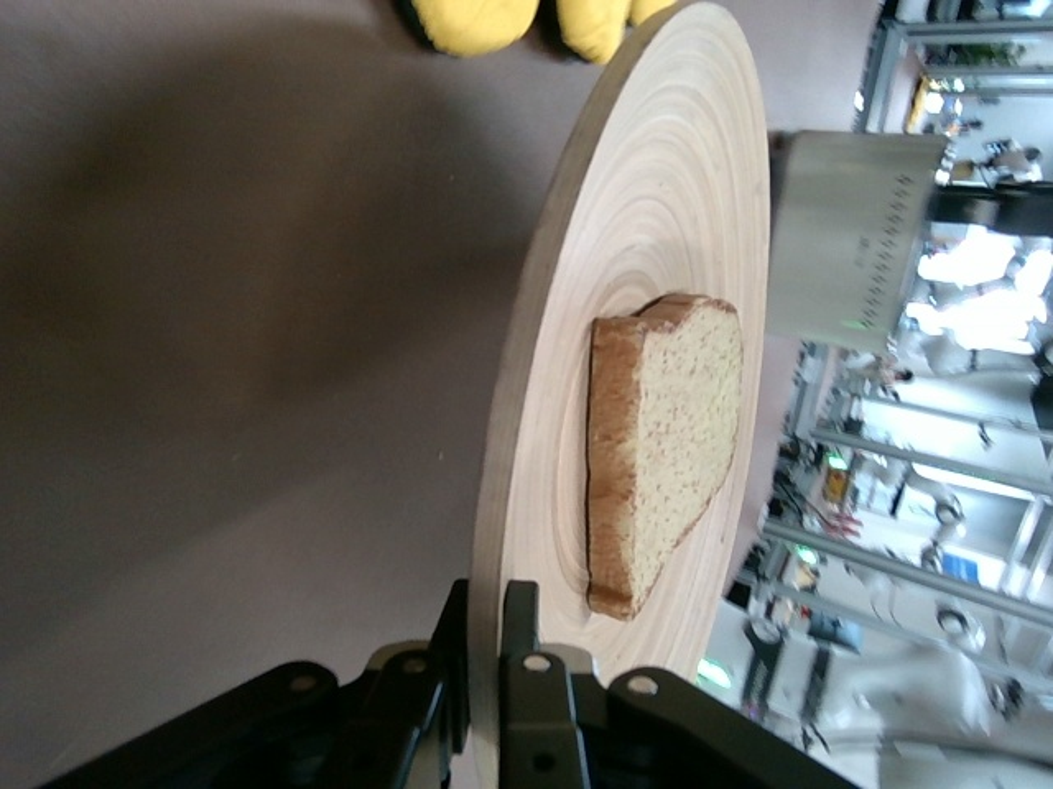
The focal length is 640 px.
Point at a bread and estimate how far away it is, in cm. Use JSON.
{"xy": [667, 365], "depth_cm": 21.9}
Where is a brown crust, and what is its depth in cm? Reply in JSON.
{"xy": [616, 336], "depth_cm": 20.3}
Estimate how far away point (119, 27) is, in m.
0.151
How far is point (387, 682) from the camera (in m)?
0.114
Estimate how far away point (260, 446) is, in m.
0.216
